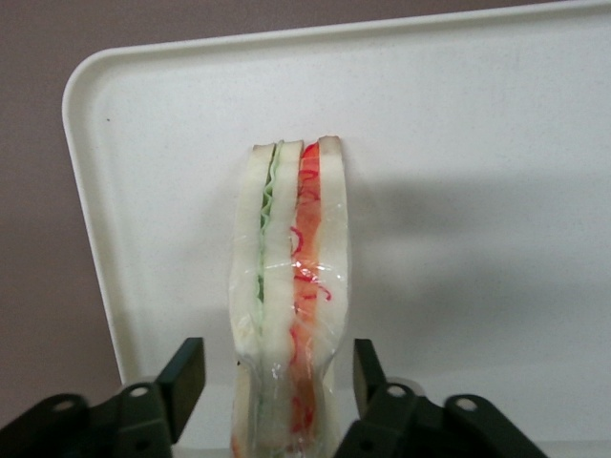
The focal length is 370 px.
For this image, determine the depth of pixel <206, 425>.
=> 23.9 cm
Quick check: how far is pixel <136, 370> from pixel <413, 18>?
=> 25.5 cm
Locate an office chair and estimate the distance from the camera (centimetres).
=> Not found
What's the camera's distance to the sandwich?
=> 14.4 cm
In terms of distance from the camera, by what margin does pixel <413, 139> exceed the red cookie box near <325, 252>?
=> Not in view
